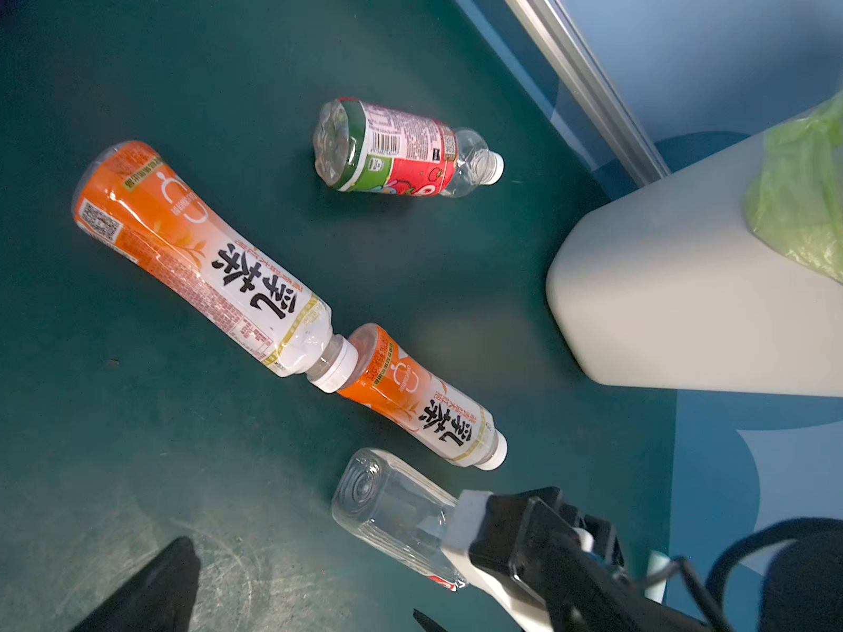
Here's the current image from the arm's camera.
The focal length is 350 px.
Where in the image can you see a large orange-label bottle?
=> column 203, row 257
